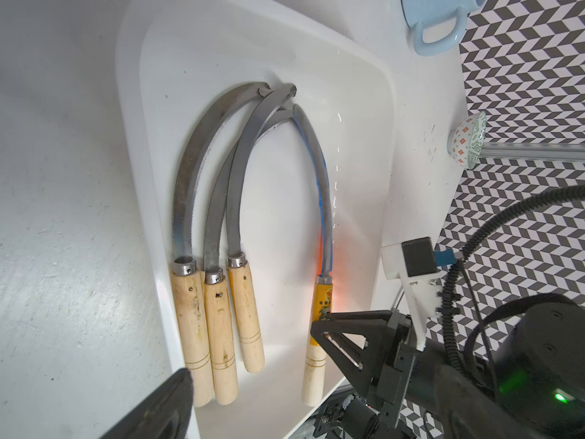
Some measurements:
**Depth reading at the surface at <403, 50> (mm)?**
373 mm

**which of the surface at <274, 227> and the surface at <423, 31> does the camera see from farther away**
The surface at <423, 31>

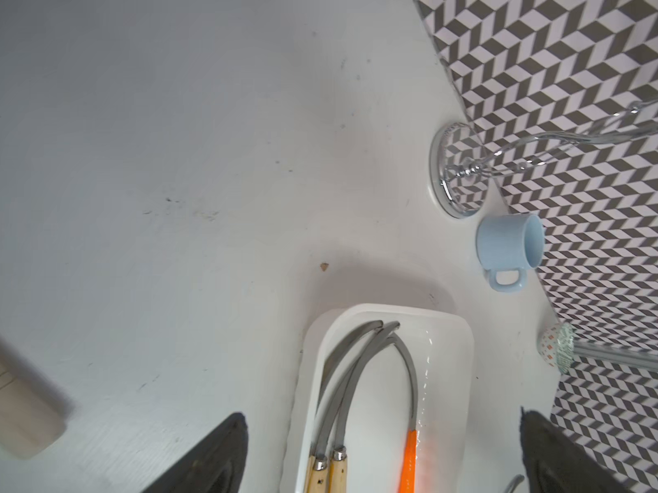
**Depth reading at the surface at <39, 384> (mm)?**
222 mm

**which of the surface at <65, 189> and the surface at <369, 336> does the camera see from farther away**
The surface at <369, 336>

